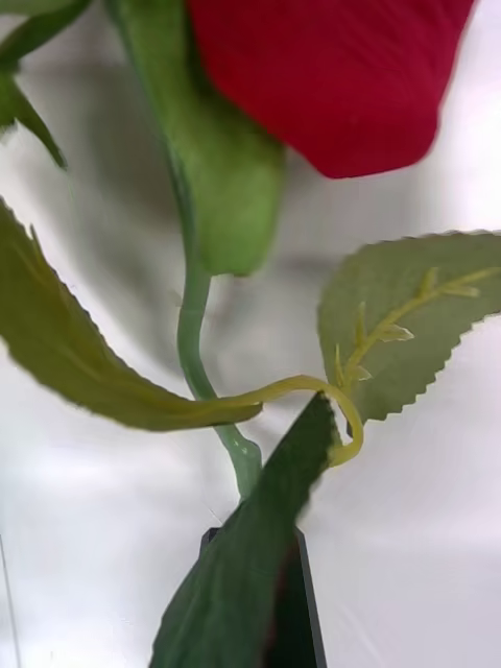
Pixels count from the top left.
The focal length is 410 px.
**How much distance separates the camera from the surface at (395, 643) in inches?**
Approximately 4.7 inches.

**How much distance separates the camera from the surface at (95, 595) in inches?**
Approximately 4.9 inches.

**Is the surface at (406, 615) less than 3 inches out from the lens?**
No.

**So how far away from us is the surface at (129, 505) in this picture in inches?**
Approximately 4.4 inches.

